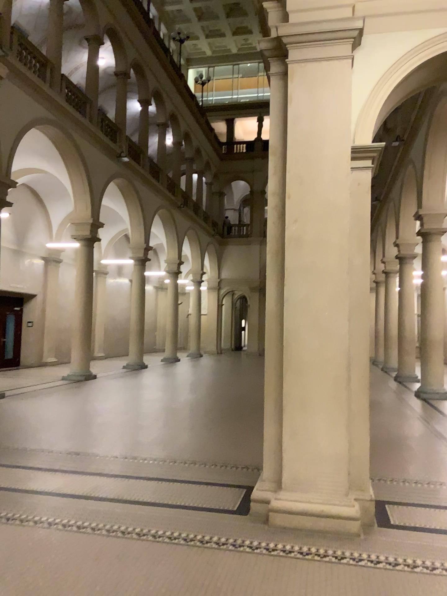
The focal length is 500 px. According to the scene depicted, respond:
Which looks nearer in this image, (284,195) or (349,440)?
(349,440)

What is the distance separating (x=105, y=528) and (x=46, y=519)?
0.55 meters

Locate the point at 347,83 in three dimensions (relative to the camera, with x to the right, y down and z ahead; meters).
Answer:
(1.06, -1.77, 4.23)

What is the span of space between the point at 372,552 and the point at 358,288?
2009 mm

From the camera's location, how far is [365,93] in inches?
171

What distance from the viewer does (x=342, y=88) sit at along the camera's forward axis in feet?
13.9

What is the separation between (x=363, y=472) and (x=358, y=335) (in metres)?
1.11

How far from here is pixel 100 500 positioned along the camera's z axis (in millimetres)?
4480

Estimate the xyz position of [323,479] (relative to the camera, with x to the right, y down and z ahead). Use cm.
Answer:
(81, 151, 398)

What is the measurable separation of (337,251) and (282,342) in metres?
0.89

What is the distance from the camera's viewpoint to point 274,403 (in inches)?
164

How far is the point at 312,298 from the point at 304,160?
119cm

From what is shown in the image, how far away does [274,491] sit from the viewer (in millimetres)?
4105

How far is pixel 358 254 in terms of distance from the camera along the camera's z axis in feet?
13.8

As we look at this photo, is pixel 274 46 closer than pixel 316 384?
No

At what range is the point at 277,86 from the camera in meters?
4.54

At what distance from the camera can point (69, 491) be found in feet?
15.3

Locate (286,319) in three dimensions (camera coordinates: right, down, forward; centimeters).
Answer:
(54, 23, 418)

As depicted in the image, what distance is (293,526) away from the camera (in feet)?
13.0

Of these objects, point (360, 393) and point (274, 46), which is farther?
point (274, 46)

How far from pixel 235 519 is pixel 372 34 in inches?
171
